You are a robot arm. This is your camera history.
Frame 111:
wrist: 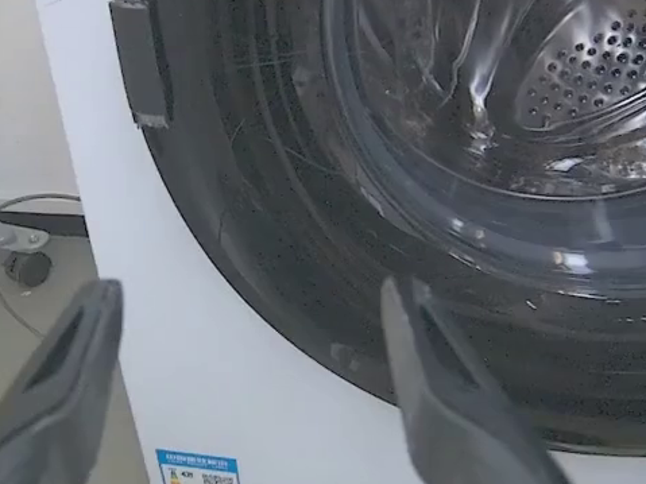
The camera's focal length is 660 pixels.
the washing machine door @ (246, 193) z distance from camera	349 mm
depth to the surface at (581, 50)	372 mm
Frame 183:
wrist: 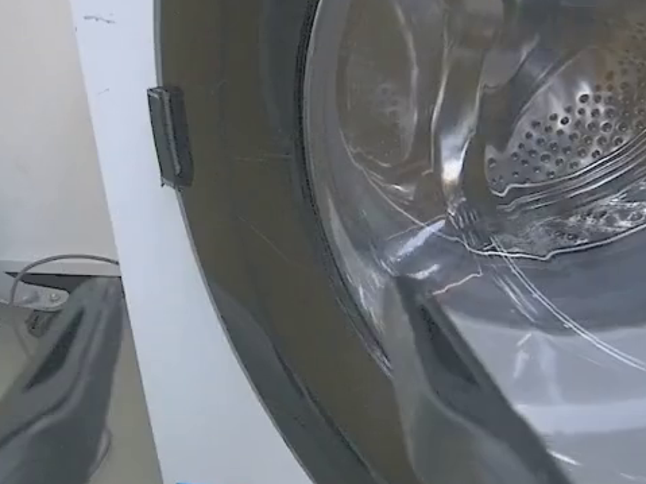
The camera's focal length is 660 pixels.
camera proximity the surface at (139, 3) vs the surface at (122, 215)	the surface at (139, 3)
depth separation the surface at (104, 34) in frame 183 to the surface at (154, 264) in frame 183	72 mm
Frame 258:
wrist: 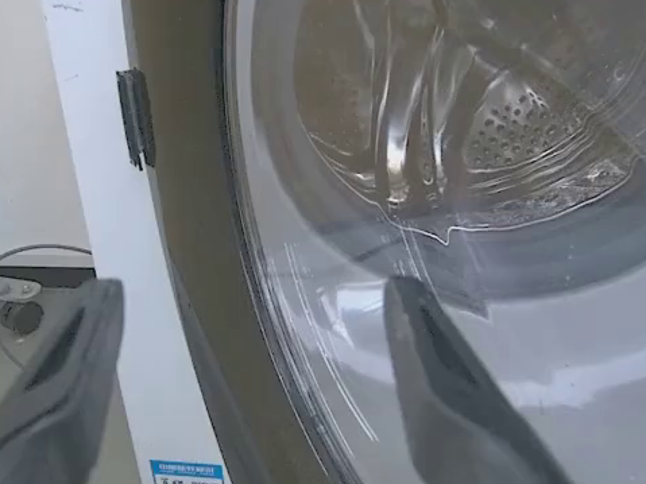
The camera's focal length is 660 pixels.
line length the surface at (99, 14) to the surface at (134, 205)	132 mm
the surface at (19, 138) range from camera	1019 mm
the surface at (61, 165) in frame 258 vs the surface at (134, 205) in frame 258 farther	the surface at (61, 165) in frame 258
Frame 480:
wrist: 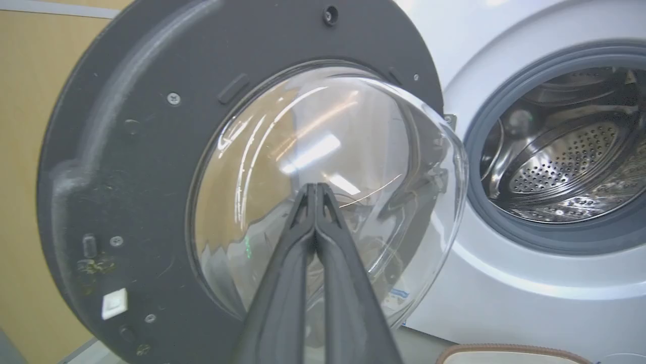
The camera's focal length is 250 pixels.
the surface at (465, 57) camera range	364 mm
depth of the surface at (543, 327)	452 mm
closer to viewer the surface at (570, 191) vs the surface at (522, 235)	the surface at (522, 235)
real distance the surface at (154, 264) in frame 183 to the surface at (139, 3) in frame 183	177 mm
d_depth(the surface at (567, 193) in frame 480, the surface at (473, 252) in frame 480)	129 mm
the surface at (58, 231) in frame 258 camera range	1098 mm
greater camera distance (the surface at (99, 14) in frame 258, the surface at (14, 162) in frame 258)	the surface at (14, 162) in frame 258
